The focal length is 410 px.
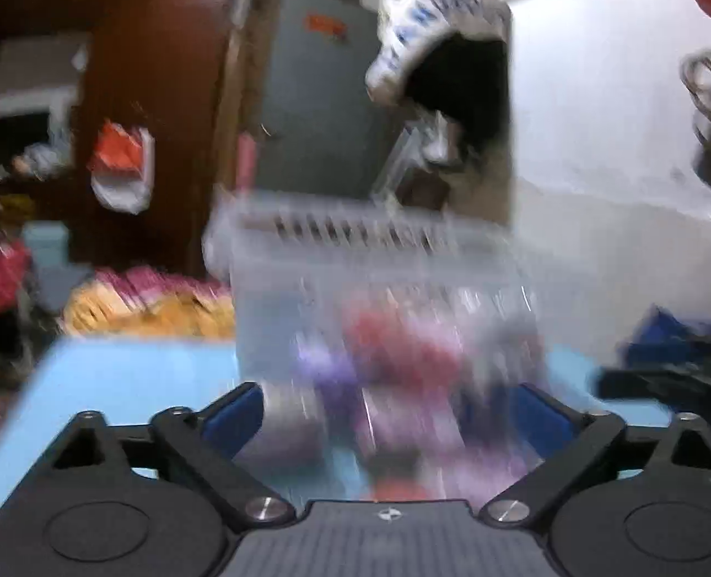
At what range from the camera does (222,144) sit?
242.8 cm

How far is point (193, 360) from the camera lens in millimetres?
326

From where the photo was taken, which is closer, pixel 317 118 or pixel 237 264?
pixel 237 264

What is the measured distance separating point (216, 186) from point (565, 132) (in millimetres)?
2084

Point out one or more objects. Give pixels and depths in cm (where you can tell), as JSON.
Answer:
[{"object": "clear slotted basket", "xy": [381, 261]}, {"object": "grey door", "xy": [320, 96], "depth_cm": 248.2}]

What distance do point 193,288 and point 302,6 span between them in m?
2.141

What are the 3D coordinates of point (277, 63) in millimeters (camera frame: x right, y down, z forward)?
(-522, -1442, 2321)

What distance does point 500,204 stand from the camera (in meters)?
1.311

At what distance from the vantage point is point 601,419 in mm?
86

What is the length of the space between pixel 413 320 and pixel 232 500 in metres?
0.197

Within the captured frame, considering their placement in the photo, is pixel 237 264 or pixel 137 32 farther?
pixel 137 32

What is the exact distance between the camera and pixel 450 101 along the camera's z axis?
46.28 inches

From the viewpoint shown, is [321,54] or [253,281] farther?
[321,54]

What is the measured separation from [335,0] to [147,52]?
1.272 meters

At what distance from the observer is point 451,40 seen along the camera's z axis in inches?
44.76

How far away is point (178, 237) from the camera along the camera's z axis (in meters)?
2.191

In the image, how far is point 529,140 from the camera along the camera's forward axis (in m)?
1.157

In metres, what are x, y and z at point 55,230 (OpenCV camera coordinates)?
(-1.697, -0.326, 1.846)
